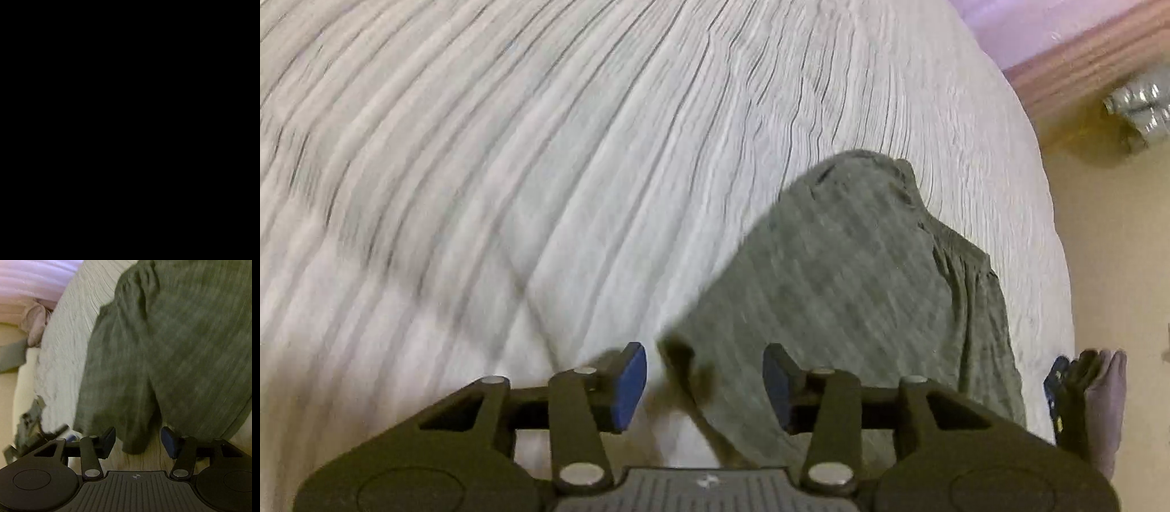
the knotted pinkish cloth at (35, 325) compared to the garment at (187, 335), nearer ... The garment.
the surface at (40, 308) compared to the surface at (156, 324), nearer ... The surface at (156, 324).
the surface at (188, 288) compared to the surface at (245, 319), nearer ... The surface at (245, 319).
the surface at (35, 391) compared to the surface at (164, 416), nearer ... The surface at (164, 416).
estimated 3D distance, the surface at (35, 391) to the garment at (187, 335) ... 132.3 cm.
